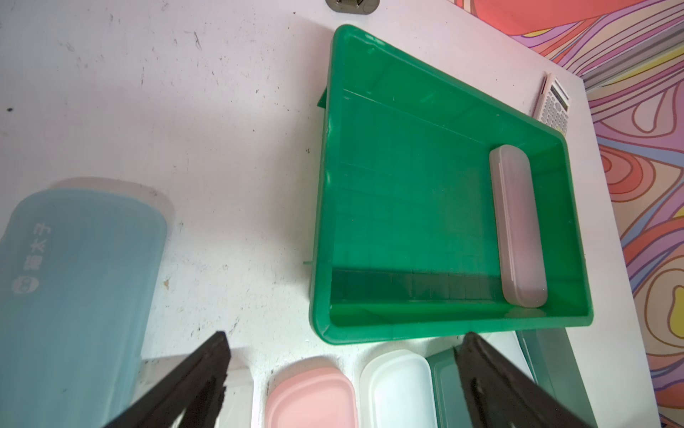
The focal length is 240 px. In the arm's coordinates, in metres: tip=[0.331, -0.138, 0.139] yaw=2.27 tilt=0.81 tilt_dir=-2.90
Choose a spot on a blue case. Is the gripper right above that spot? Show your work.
Blue case: at (82, 244)
Going straight down, the gripper lands at: (280, 306)
Error right in the image: about -0.128 m
Error up in the image: about 0.044 m
Image right, in the arm's axes = (cos(yaw), sin(yaw)) = (cos(2.27), sin(2.27)) = (-0.644, 0.765)
Image up, in the arm's axes = (-sin(yaw), cos(yaw)) = (-0.765, -0.644)
Move = error right * image right + error up * image up = -0.128 * (-0.644, 0.765) + 0.044 * (-0.765, -0.644) = (0.049, -0.126) m
Goal = tip + move = (0.331, -0.138) + (0.049, -0.126) = (0.380, -0.264) m
Length of the move = sqrt(0.049^2 + (-0.126)^2) = 0.135 m
Lined up (within 0.02 m)? 0.135 >= 0.02, so no
